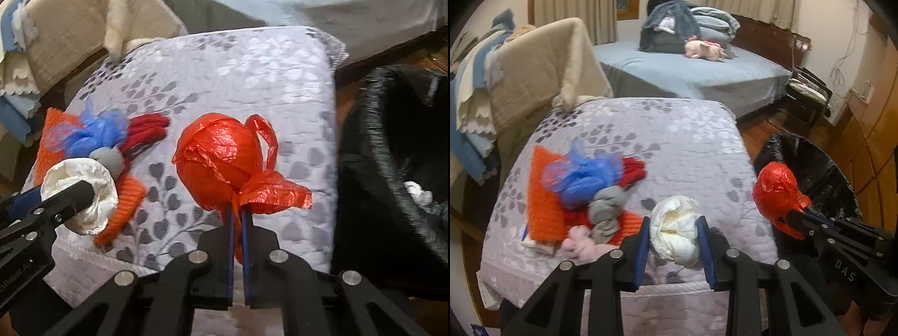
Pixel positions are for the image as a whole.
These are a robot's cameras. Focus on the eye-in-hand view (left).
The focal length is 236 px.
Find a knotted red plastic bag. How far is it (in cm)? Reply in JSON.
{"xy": [220, 159], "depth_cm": 11.8}
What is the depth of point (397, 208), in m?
0.171
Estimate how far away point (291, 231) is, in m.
0.217
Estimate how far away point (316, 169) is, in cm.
25.0
